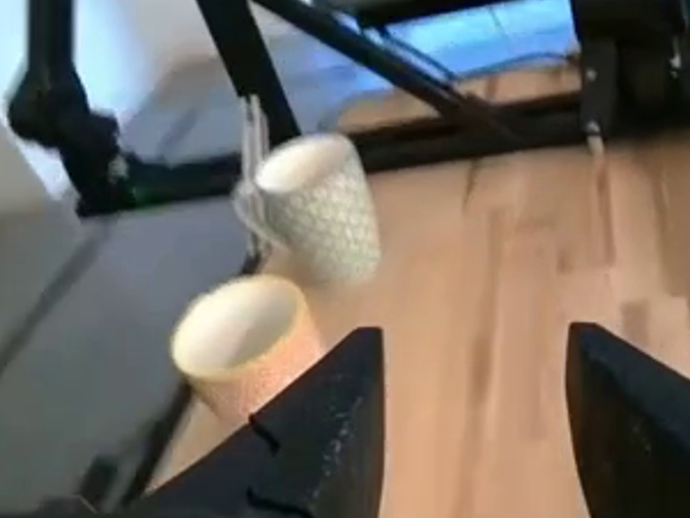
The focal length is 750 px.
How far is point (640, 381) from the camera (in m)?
0.085
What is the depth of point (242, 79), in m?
0.719
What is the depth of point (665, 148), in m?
0.654
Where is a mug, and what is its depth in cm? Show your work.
Location: (304, 201)
Opposite edges: (288, 142), (323, 283)
Size in the image = sqrt((323 - 288)**2 + (283 - 142)**2) = 145 px
Real size ~ 12.0 cm
Depth = focal length * real size / size in the image = 750 * 12.0 / 145 = 62.1 cm
